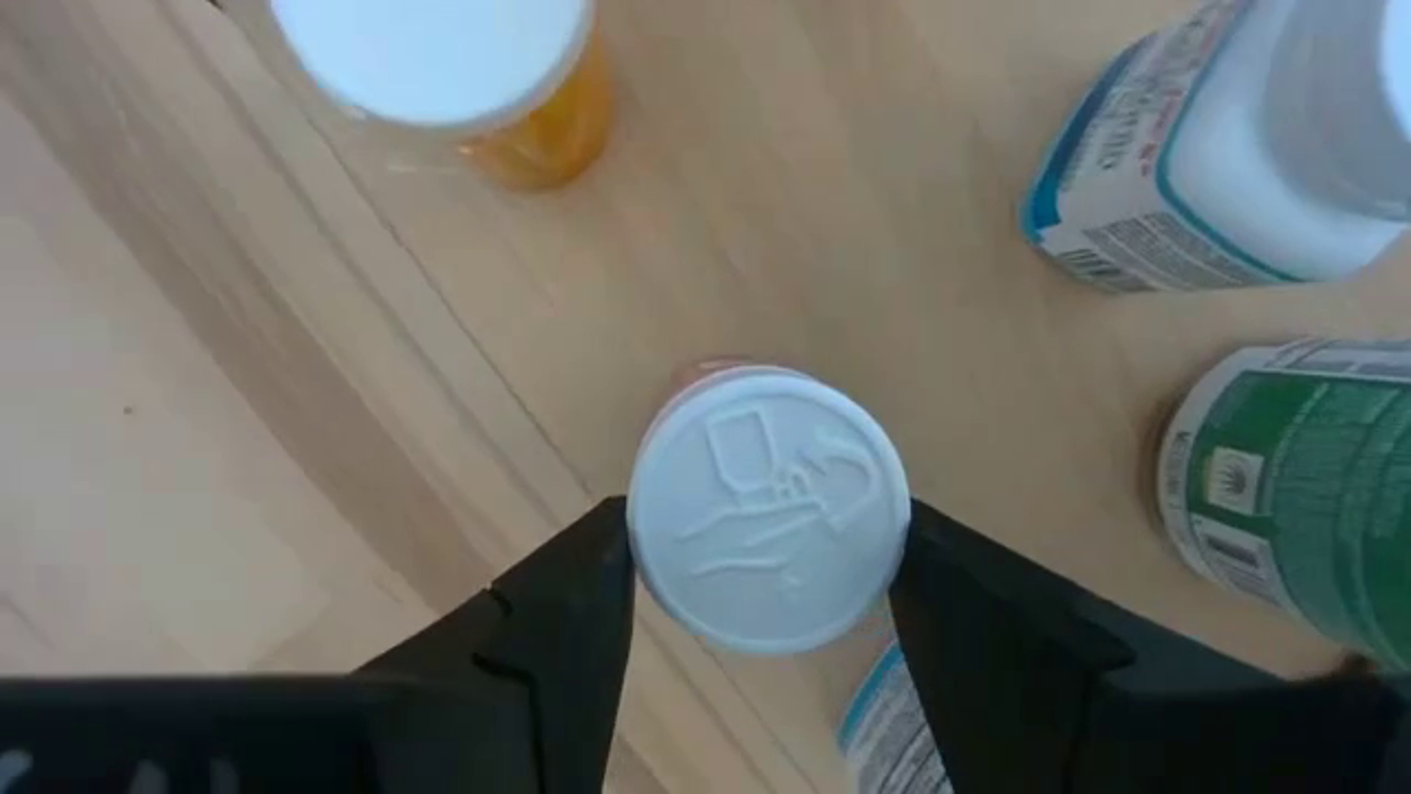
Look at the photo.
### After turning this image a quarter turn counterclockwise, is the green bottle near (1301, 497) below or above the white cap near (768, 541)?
above

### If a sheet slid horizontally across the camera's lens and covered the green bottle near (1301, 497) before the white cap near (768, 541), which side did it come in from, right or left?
right

